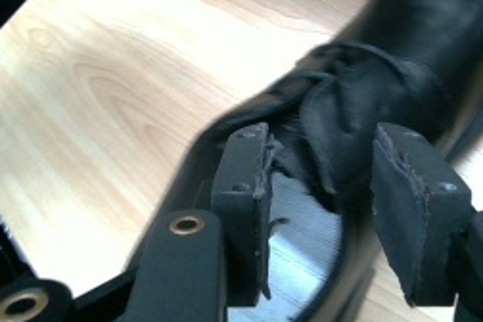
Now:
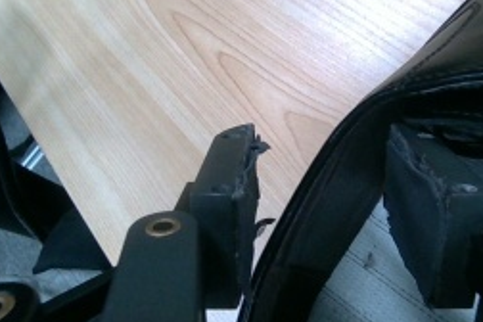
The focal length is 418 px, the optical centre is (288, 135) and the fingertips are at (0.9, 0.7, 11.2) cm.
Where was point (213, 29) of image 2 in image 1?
[142, 108]
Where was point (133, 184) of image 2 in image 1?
[76, 234]
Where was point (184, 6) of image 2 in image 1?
[121, 92]
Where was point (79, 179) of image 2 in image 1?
[31, 235]
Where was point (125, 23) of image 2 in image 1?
[74, 108]
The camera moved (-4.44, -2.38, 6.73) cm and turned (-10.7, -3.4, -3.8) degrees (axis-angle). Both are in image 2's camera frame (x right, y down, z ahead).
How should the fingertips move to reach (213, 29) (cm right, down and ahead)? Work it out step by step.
Match in image 1: (142, 108)
Lens distortion: small
With the camera's turn undone = (142, 108) rotated by (10.7, 3.4, 3.8) degrees = (170, 20)
Disparity in x = 170 - 213 = -43 px
Pixels from centre = 170 - 288 = -118 px
Depth = (focal length × move right - pixels from centre × move ahead) / disparity = (418 × (-4.44) - (-118) × 6.73) / (-43) = (-1855.92 - (-794.14)) / (-43) = -1061.78 / (-43) = 24.7 cm
Right of the camera = (x - centre x) × depth / focal length = (213 - 288) × 24.7 / 418 = -4.4 cm
Down from the camera = (y - centre y) × depth / focal length = (29 - 135) × 24.7 / 418 = -6.3 cm
Offset = (right, down, depth) - fingertips = (-4.4, -6.3, 24.7) - (0.9, 0.7, 11.2) = (-5.3, -7.0, 13.5) cm
Between the fingers? no
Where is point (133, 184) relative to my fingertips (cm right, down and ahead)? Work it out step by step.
Match in image 1: (76, 234)
Lens distortion: small
With the camera's turn undone = (76, 234) rotated by (10.7, 3.4, 3.8) degrees = (107, 140)
Disparity in y = 140 - 184 = -44 px
Pixels from centre = 140 - 135 = 5 px
Depth = (focal length × move down - pixels from centre × move ahead) / disparity = (418 × (-2.38) - 5 × 6.73) / (-44) = (-994.84 - 33.65) / (-44) = -1028.49 / (-44) = 23.4 cm
Right of the camera = (x - centre x) × depth / focal length = (133 - 288) × 23.4 / 418 = -8.7 cm
Down from the camera = (y - centre y) × depth / focal length = (184 - 135) × 23.4 / 418 = 2.7 cm
Offset = (right, down, depth) - fingertips = (-8.7, 2.7, 23.4) - (0.9, 0.7, 11.2) = (-9.6, 2.0, 12.2) cm
Between the fingers? no
